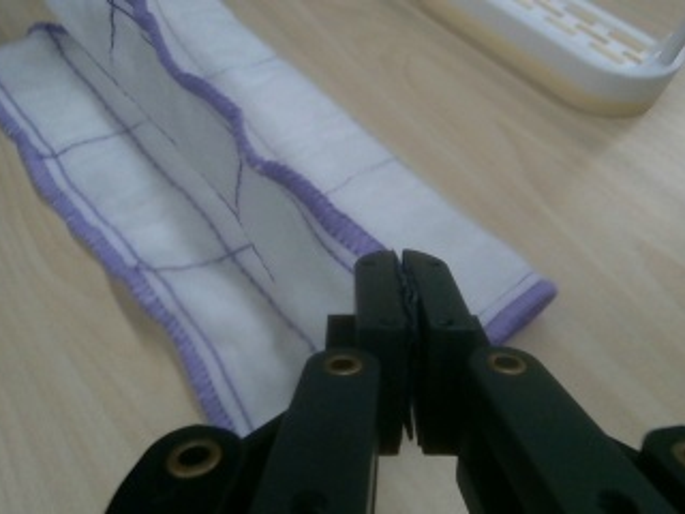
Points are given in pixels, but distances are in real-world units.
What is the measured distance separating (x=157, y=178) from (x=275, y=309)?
86 mm

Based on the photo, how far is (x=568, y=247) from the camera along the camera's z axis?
0.20 meters

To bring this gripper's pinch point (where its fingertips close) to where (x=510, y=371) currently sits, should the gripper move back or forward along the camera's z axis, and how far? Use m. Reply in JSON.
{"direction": "back", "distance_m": 0.044}

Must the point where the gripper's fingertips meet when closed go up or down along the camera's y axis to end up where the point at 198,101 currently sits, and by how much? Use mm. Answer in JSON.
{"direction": "up", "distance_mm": 74}

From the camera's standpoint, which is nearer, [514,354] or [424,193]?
[514,354]

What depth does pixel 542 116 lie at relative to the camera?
0.785 ft

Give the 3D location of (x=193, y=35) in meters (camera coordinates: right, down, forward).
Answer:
(-0.076, -0.114, 0.239)

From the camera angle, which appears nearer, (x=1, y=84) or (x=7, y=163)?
(x=7, y=163)

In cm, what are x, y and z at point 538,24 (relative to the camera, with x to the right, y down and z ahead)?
(10.3, -12.2, 24.0)

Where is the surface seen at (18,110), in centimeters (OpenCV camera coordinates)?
(-15.8, -7.1, 22.8)

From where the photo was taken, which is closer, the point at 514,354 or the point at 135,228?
the point at 514,354

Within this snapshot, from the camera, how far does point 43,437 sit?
0.15 meters

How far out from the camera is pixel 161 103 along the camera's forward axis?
217 mm

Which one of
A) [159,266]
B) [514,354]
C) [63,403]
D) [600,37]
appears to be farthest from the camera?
[600,37]

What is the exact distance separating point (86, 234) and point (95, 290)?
27 millimetres

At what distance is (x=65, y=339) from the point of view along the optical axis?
170mm

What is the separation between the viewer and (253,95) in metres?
0.22

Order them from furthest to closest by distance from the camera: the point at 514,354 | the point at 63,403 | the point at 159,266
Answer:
the point at 159,266
the point at 63,403
the point at 514,354

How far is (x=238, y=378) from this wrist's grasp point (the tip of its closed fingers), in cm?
7.6

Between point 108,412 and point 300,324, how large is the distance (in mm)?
70

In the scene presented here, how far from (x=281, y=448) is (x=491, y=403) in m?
0.03

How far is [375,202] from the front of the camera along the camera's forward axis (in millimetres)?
195

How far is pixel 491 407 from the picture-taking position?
0.203 ft

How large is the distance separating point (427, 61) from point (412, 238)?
0.13m

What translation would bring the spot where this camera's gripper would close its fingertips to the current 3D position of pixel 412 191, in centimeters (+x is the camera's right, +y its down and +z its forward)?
(1.9, -3.5, 8.8)

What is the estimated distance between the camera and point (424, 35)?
0.27 meters

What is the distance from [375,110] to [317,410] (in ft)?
0.66
